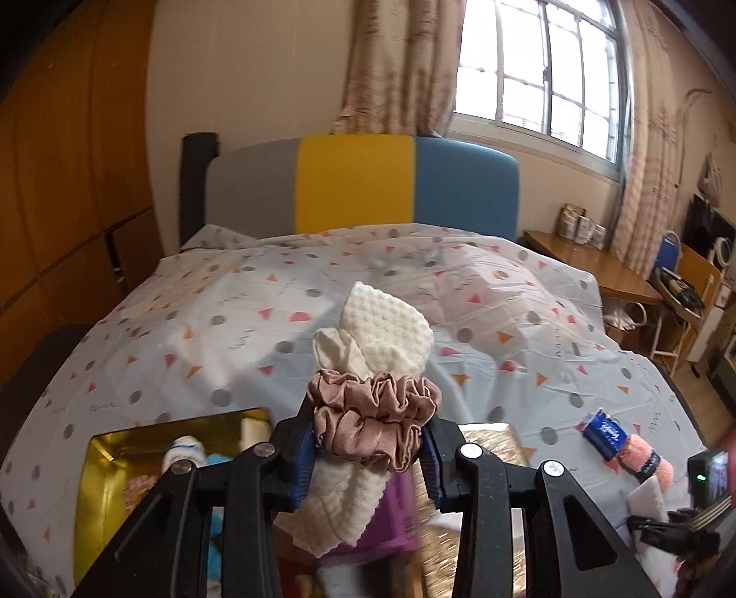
* **depth at the point at (343, 294) (cm):** 59.4
* **depth at the bed @ (193, 331) (cm):** 45.5
* **depth at the cream waffle cloth @ (382, 331) (cm):** 11.3
* **depth at the point at (370, 115) (cm):** 83.6
